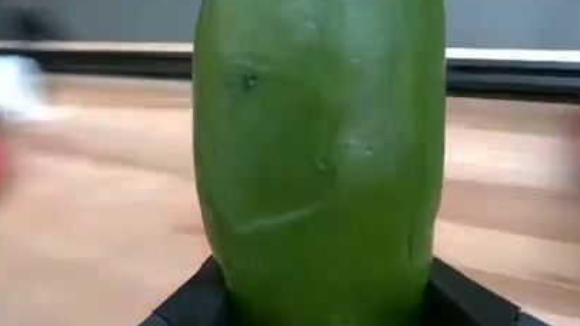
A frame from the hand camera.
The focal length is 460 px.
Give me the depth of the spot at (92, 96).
about 19.6 in
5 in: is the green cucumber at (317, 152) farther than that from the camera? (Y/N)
N
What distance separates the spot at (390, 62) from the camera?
about 3.0 in
